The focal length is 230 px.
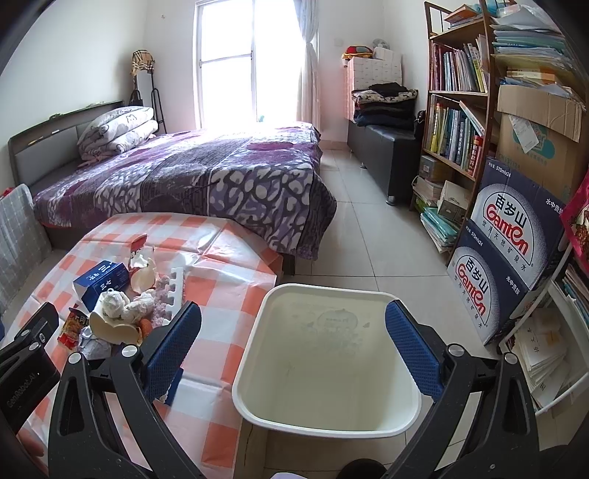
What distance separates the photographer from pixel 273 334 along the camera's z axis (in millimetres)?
363

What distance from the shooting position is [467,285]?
0.595 metres

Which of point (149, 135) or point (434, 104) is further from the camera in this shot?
point (149, 135)

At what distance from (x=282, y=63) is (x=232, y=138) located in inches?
68.03

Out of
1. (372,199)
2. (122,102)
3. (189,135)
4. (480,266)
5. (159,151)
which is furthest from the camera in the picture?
(122,102)

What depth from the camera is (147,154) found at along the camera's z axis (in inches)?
39.42

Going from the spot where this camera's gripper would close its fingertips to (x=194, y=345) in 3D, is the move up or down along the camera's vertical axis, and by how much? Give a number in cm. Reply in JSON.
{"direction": "down", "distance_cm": 10.5}

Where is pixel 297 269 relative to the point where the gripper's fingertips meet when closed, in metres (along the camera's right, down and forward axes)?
(0.008, 0.062, 0.652)

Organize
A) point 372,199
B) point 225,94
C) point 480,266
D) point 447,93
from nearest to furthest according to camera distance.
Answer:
point 480,266 → point 447,93 → point 372,199 → point 225,94

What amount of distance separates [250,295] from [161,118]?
297.4 centimetres

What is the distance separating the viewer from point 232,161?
26.02 inches

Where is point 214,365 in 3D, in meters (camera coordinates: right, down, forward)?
(-0.100, 0.155, 0.239)

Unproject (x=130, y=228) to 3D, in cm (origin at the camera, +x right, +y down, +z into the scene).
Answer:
(-44.4, -3.3, 49.8)

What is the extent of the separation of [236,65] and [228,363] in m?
2.853

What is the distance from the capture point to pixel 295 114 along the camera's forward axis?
2199 mm

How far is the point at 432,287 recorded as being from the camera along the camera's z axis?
68.6 centimetres

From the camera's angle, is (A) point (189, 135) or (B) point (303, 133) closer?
(B) point (303, 133)

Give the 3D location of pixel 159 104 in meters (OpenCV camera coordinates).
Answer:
(-1.704, -1.715, 2.116)

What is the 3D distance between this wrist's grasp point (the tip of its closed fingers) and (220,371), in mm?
185

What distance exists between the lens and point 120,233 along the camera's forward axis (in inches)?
18.72

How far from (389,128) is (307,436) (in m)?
1.683

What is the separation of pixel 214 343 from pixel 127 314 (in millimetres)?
134

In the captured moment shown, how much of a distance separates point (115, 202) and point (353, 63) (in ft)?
6.468

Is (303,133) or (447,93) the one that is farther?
(303,133)

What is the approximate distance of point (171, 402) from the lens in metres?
0.188

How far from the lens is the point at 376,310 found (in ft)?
1.143

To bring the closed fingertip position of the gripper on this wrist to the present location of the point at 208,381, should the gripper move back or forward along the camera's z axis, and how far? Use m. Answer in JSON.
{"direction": "forward", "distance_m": 0.091}
